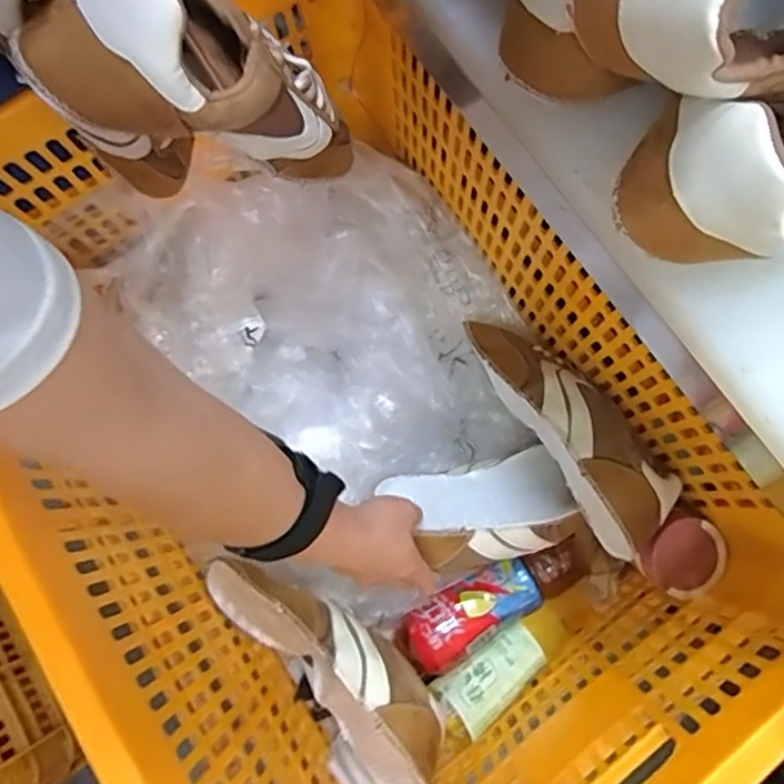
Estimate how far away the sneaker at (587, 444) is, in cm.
58.6
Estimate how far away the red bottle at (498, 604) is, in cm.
62.1
